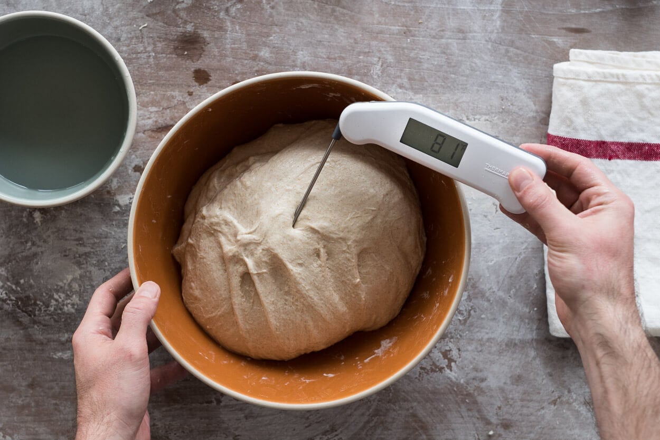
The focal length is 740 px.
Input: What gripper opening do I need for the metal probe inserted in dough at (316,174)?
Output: 0.3 centimetres.
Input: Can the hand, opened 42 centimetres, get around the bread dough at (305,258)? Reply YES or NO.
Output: YES.
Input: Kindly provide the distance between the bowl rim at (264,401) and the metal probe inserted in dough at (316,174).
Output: 17.8 centimetres.
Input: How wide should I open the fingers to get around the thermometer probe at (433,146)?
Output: 3.8 centimetres.
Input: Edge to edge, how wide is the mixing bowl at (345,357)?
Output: 27.4 centimetres.
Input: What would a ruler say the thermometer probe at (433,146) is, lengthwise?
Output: 15.3 centimetres.
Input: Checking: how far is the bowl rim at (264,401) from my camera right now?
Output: 55.6 centimetres.
